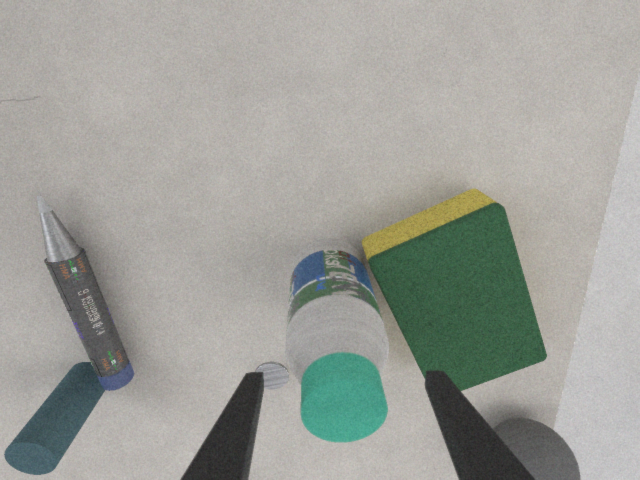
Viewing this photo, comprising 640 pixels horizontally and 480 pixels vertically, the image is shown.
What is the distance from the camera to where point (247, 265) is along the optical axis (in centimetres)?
21.0

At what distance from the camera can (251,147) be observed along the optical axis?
0.598 feet

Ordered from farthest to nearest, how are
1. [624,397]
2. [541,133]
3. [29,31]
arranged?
[624,397] > [541,133] > [29,31]

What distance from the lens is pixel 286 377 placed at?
0.243 m

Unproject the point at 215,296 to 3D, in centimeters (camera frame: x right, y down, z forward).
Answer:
(-6.3, 3.4, 21.8)

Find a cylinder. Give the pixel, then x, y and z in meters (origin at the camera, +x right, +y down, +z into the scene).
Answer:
(56,422), at (-0.143, 0.099, 0.196)

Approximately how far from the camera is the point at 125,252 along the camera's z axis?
0.204 m

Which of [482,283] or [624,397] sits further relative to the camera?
[624,397]

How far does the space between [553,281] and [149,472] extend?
0.322 metres

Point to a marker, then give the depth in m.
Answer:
(84, 301), 0.196 m

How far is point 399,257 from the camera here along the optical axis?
17.6cm

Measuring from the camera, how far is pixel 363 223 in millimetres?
201

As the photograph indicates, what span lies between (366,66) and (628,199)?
1.067 meters

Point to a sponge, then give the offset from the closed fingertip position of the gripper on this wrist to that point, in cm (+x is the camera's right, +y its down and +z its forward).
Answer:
(458,289), offset (6.2, -2.6, 5.1)

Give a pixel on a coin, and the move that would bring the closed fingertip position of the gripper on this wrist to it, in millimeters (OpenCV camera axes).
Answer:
(273, 375), offset (-40, 40, 108)

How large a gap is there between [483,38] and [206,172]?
14.7 cm

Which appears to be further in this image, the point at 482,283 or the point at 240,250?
the point at 240,250

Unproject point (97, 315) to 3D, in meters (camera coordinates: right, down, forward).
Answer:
(-0.125, 0.042, 0.203)

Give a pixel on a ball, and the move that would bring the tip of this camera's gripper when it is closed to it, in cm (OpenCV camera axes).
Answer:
(539,449), offset (13.0, 8.2, 9.6)

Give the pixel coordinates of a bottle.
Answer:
(336,342)

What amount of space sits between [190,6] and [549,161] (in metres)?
0.190

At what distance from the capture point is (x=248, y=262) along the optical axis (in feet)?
0.686

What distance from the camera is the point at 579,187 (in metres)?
0.197
